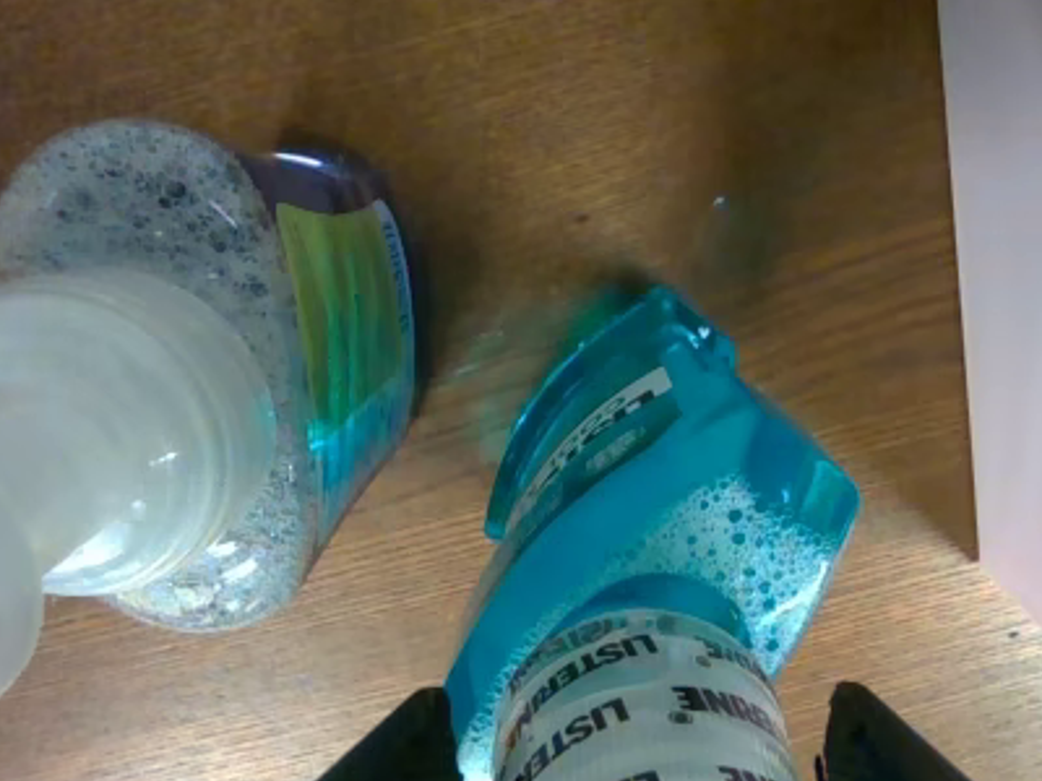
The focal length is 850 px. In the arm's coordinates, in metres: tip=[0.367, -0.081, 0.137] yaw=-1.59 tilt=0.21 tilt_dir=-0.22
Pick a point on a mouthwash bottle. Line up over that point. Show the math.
Mouthwash bottle: pixel (673, 503)
Spot straight below the gripper: (623, 418)
Gap right in the image ≈ 0.005 m
Gap up in the image ≈ 0.019 m (measured parallel to the ground, though from here the point appears below the landing spot)
Image right, in the arm's axes = (cos(yaw), sin(yaw)) = (cos(-1.59), sin(-1.59)) = (-0.019, -1.000)
Image up, in the arm's axes = (-sin(yaw), cos(yaw)) = (1.000, -0.019)
Move = gap right * image right + gap up * image up = 0.005 * (-0.019, -1.000) + 0.019 * (1.000, -0.019) = (0.019, -0.005) m
New position = tip + move = (0.367, -0.081) + (0.019, -0.005) = (0.386, -0.086) m
Distance to move = sqrt(0.019^2 + (-0.005)^2) = 0.01965 m
Lined up before the move (within 0.02 m)? 0.01965 < 0.02, so yes
